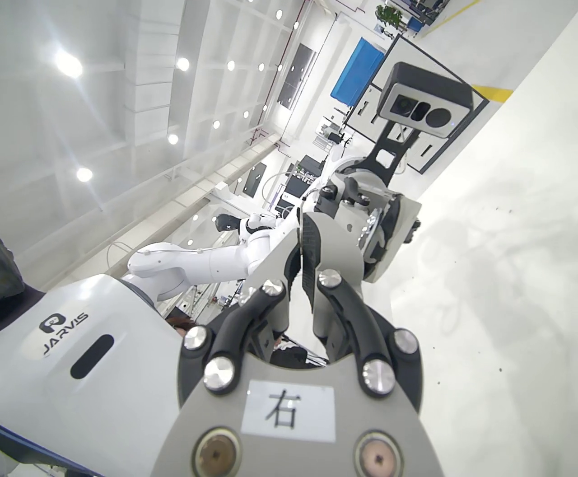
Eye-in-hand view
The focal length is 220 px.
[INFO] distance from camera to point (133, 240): 3.79 meters
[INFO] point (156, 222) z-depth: 4.13 meters
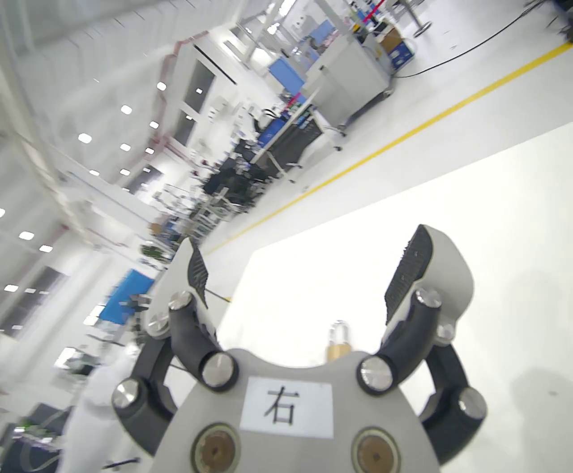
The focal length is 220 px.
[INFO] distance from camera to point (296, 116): 2.78 meters
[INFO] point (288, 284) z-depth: 0.58 meters
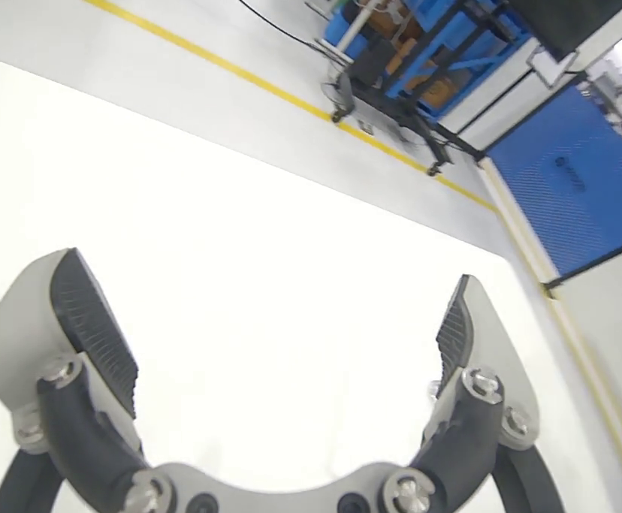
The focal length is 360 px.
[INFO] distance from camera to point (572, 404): 0.66 meters
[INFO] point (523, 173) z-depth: 3.21 meters
